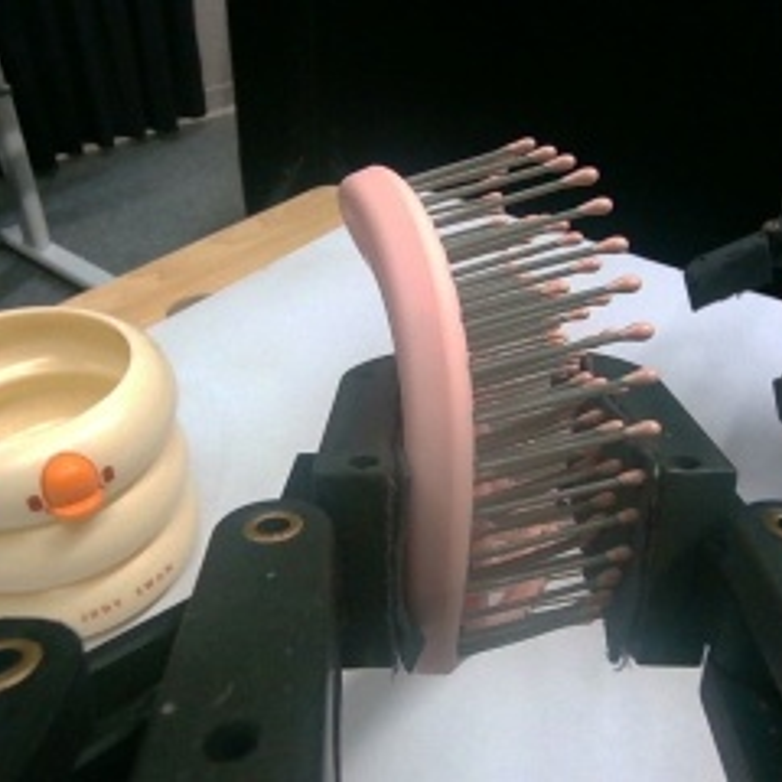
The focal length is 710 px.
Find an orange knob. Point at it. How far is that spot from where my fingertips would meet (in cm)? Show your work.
Where the fingertips would meet: at (487, 439), depth ~ 11.4 cm
Orange knob: at (76, 483), depth ~ 22.2 cm
Ahead = object depth - fingertip depth = 22.2 - 11.4 = 10.8 cm
Right of the fingertips ~ -12.0 cm
Down from the fingertips ~ 2.1 cm
Total distance = sqrt(ahead**2 + right**2 + down**2) = sqrt(10.8**2 + (-12.0)**2 + 2.1**2) = 16.3 cm
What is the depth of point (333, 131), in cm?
139.2
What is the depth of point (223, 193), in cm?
214.2
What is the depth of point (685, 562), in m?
0.080
